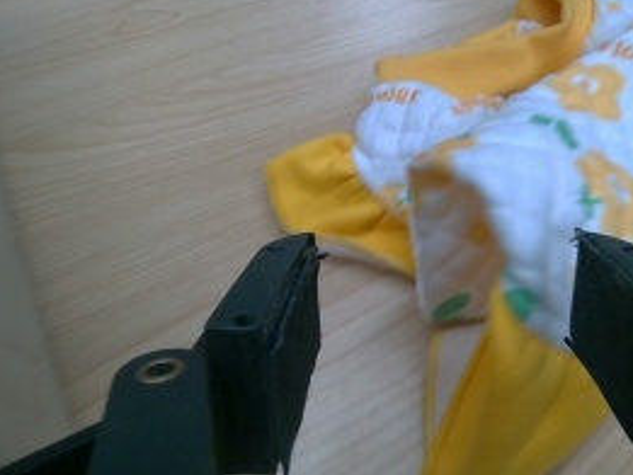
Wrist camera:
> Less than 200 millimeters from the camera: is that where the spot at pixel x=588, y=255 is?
Yep
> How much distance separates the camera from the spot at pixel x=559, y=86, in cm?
Around 15.3 centimeters
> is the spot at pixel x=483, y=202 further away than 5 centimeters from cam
Yep
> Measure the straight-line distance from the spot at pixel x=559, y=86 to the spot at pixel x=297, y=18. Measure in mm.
Around 149 millimeters
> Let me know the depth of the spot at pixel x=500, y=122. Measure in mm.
Around 145 millimeters
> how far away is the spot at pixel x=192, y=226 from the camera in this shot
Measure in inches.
Around 8.0 inches
